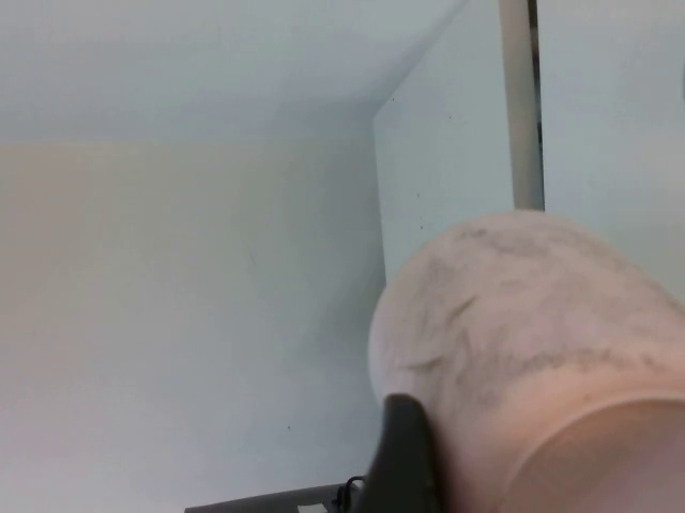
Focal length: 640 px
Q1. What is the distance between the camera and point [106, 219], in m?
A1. 1.23

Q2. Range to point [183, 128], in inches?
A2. 47

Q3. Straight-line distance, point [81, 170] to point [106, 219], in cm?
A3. 10

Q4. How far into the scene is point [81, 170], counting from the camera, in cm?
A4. 122

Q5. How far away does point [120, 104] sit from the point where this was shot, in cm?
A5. 103

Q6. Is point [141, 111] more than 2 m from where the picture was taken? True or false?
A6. False

